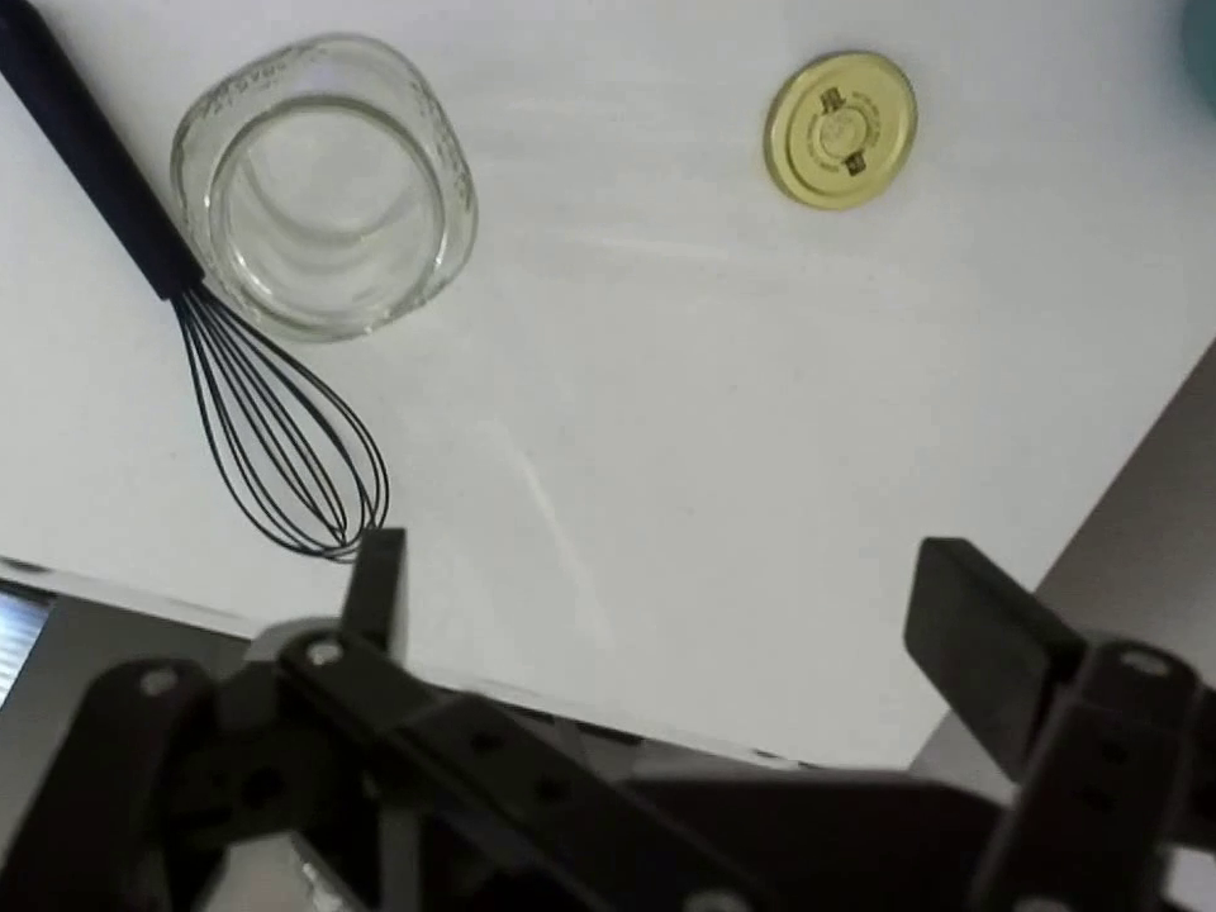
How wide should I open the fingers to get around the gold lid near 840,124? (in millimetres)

67 millimetres

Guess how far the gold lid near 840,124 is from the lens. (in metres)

0.398 metres

